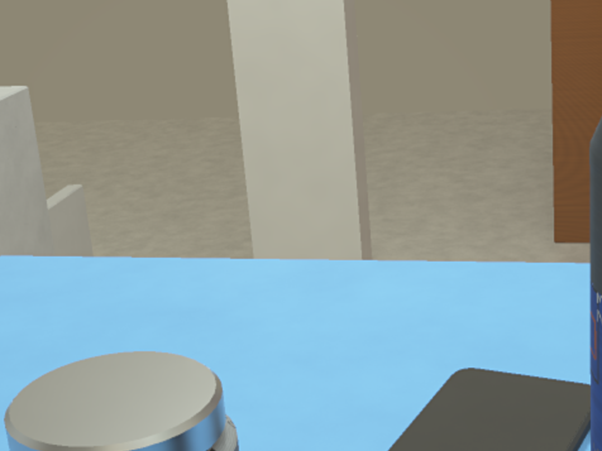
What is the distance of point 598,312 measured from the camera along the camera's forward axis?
1.004 feet

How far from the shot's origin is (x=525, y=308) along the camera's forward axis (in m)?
0.675

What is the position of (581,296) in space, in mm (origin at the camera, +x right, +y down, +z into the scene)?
(164, 42, 686)

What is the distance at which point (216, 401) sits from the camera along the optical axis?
38.0 centimetres

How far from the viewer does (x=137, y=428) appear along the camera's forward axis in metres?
0.363

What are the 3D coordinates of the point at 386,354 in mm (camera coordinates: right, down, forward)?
(46, 70, 631)

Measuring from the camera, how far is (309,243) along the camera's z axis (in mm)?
1854

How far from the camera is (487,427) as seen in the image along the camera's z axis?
1.737 feet

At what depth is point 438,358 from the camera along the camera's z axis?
0.622 m

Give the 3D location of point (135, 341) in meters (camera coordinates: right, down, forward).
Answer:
(-0.097, 0.068, 0.675)

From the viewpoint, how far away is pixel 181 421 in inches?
14.38

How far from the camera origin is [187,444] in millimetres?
365
